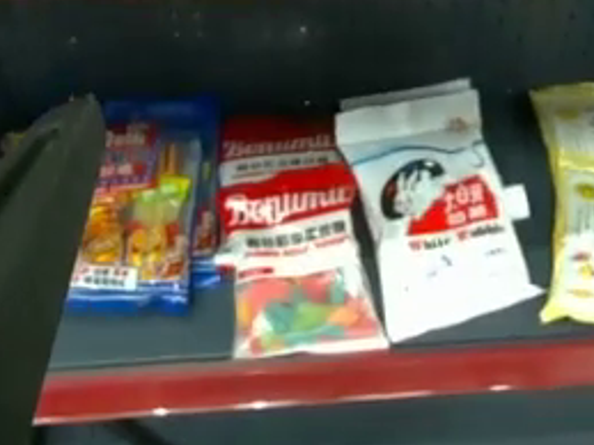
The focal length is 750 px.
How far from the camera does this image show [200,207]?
69.1cm

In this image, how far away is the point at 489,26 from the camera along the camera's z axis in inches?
28.29

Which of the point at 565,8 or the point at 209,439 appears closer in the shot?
the point at 565,8

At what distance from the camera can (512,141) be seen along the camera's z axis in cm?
74.1

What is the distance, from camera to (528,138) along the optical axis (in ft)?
2.44

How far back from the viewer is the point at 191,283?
2.119 feet

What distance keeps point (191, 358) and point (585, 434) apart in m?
0.58

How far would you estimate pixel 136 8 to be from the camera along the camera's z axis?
690mm

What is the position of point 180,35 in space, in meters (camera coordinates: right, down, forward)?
(-0.112, -0.179, 0.717)

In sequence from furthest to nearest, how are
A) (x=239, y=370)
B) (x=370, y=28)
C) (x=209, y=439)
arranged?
(x=209, y=439) > (x=370, y=28) > (x=239, y=370)

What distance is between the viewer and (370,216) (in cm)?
65.1

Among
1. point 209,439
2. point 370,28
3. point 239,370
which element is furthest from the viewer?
point 209,439

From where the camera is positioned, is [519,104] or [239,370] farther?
[519,104]

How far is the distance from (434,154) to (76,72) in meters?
0.36

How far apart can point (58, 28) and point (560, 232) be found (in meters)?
0.49

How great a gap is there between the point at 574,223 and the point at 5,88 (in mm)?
560

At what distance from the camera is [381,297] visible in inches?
24.91

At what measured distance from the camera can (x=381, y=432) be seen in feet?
3.19

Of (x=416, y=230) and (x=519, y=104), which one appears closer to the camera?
(x=416, y=230)

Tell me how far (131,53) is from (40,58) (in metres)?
0.09

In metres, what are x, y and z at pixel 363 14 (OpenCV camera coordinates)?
(0.064, -0.198, 0.705)

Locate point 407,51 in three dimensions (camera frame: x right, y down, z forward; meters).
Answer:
(0.111, -0.171, 0.741)

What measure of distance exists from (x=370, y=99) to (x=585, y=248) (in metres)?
0.25
